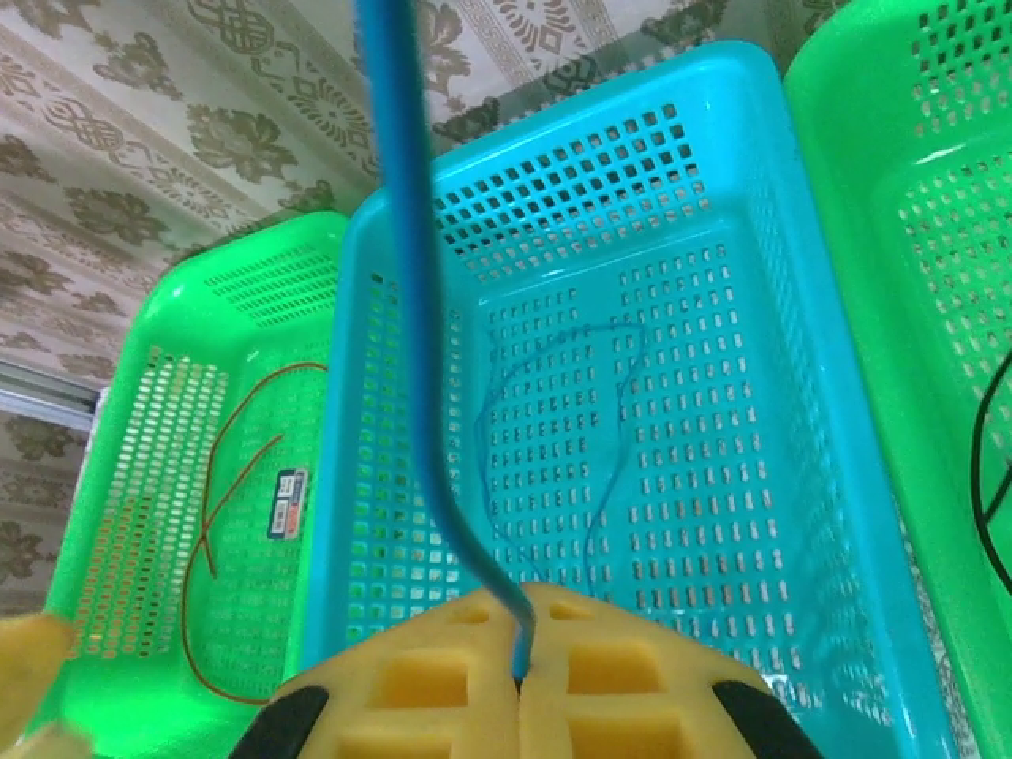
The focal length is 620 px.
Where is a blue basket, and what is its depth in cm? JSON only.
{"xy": [652, 367], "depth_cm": 37.2}
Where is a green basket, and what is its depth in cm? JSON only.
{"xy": [244, 309], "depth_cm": 54.4}
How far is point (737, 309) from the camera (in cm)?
35.6
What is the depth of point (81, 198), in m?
0.451
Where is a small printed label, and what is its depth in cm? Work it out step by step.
Location: (293, 481)
Edges: (283, 538), (293, 470)
Size in the image = sqrt((293 - 283)^2 + (538 - 470)^2) = 69 px
Actual size ≈ 5.4 cm
Distance from the camera = focal length * actual size / size in the image = 620 * 5.4 / 69 = 48.5 cm
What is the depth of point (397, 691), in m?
0.071
